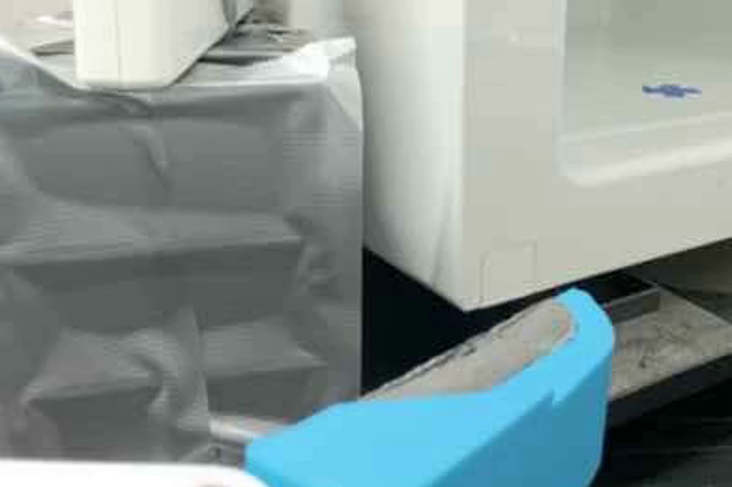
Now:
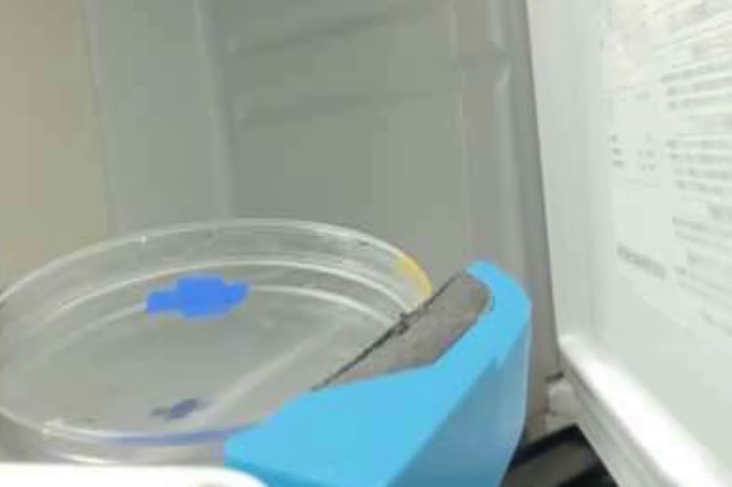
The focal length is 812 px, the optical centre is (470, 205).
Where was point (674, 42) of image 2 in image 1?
out of view
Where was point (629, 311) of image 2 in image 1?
out of view
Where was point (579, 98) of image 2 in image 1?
out of view
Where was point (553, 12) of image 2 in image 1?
out of view
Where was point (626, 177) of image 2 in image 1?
out of view
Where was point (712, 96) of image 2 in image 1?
out of view
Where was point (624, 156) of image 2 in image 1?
out of view
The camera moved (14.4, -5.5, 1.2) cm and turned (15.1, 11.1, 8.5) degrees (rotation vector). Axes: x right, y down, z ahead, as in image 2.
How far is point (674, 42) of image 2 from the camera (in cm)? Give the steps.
Match in image 1: out of view, so can't triangulate
Depth ≈ 21.4 cm
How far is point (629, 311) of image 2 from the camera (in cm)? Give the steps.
Match in image 1: out of view, so can't triangulate
Depth ≈ 28.5 cm
